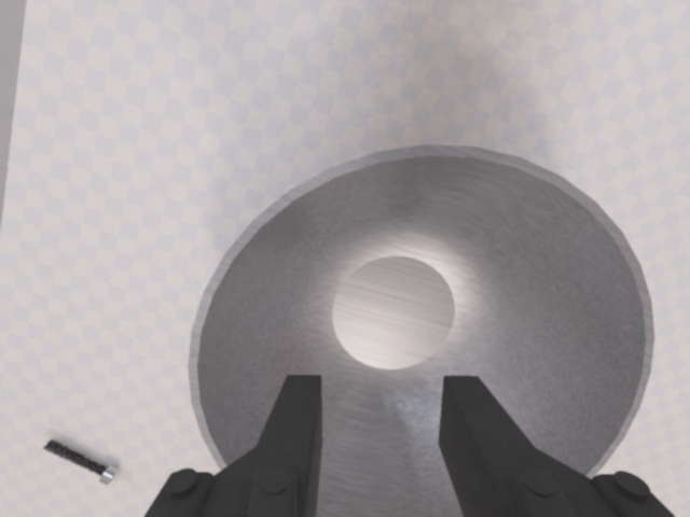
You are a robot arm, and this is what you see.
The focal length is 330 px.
What is the distance between the camera and the spot at (52, 492)?
[1] 0.293 metres [2] 0.197 metres
[2] 0.197 metres
Is the distance from the camera to the spot at (109, 459) greater than the distance to the spot at (294, 133)?
[1] Yes [2] No
[1] Yes
Along the viewing direction, how far away is the bowl at pixel (422, 313)?
[1] 0.290 metres [2] 0.170 metres [3] 0.100 metres [4] 0.059 metres
[2] 0.170 metres
Find how much deeper the spot at (654, 360) is than the spot at (119, 247) in this image.
[1] 0.026 metres [2] 0.048 metres
[1] 0.026 metres
What's the length of the vector from the bolt at pixel (82, 461) to the bowl at pixel (422, 313)?
[1] 0.203 metres [2] 0.108 metres
[1] 0.203 metres
